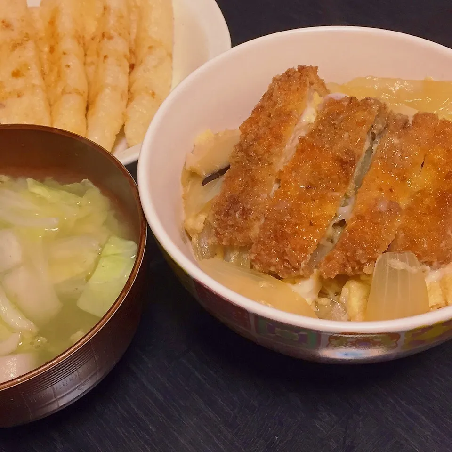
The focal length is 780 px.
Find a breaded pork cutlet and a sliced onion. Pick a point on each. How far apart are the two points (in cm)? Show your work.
Breaded pork cutlet: pixel (262, 155), depth: about 32.4 cm
Sliced onion: pixel (257, 286), depth: about 30.1 cm
Gap in the image plane: about 5.3 cm
Depth gap = 32.4 - 30.1 = 2.3 cm
Straight-line distance = sqrt(gap in the image plane^2 + depth gap^2) = sqrt(5.3^2 + 2.3^2) = 5.8 cm
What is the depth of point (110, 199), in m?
0.36
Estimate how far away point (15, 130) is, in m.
0.34
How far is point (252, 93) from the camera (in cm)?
36.3
